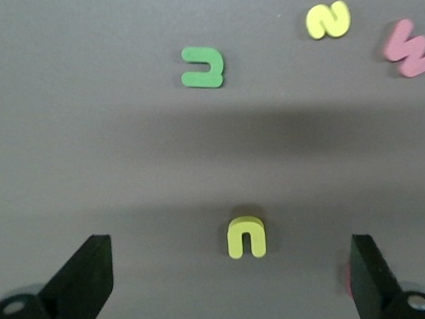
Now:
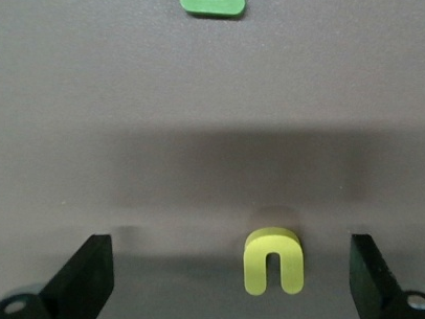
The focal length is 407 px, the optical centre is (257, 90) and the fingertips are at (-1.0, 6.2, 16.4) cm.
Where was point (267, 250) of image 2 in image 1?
[242, 231]
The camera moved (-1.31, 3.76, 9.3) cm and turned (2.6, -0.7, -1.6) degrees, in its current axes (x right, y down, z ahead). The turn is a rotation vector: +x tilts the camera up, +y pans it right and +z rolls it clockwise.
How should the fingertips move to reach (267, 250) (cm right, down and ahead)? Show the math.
Same point in image 1: (242, 231)
Lens distortion: small
With the camera's turn undone = (242, 231) rotated by (-2.6, 0.7, 1.6) degrees = (243, 252)
Parallax in x = 243 - 267 = -24 px
Pixels from centre = 243 - 257 = -14 px
Depth = (focal length · move right - pixels from centre · move ahead) / parallax = (407 · (-1.31) - (-14) · 9.3) / (-24) = (-533.17 - (-130.2)) / (-24) = -402.97 / (-24) = 16.8 cm
Right of the camera = (x - centre x) · depth / focal length = (267 - 257) · 16.8 / 407 = 0.4 cm
Down from the camera = (y - centre y) · depth / focal length = (250 - 90) · 16.8 / 407 = 6.6 cm
Offset = (right, down, depth) - fingertips = (0.4, 6.6, 16.8) - (-1.0, 6.2, 16.4) = (1.4, 0.4, 0.4) cm
If I closed now, would that point be between the fingertips? yes
